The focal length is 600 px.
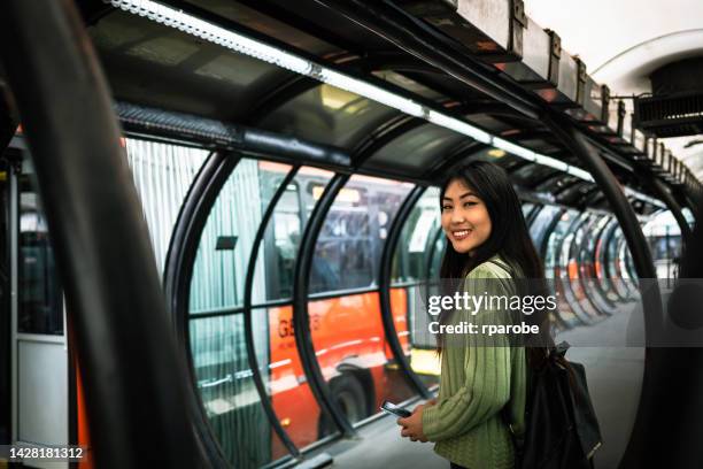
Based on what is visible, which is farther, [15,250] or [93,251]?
[15,250]

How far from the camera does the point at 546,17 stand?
474cm

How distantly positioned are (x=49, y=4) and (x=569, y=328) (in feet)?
45.2

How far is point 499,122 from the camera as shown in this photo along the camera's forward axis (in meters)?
6.31

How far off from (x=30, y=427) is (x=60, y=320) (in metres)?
0.84

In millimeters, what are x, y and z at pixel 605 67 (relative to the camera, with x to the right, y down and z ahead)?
(2463, -1618, 5793)

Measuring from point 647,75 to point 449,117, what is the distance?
2769 mm

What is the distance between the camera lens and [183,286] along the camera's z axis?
4.46 meters

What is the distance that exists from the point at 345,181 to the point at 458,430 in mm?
4344

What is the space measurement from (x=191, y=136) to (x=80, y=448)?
2214 mm

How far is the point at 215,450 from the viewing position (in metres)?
4.55

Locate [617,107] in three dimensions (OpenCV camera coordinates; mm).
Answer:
(2512, -1199, 5652)

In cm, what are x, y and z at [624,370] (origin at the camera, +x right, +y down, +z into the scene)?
(369, 184, 809)

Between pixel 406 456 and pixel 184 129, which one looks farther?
pixel 406 456

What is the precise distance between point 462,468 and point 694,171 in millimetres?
12636

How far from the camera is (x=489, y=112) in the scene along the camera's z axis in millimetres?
4875

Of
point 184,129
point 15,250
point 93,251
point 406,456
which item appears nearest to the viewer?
point 93,251

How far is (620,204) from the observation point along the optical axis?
4926 millimetres

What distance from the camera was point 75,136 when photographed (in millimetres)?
662

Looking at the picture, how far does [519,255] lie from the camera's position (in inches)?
77.7

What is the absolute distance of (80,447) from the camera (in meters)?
4.00

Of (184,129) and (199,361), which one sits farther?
(199,361)

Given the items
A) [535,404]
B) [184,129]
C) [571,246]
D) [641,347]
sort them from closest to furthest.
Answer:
[535,404]
[184,129]
[641,347]
[571,246]
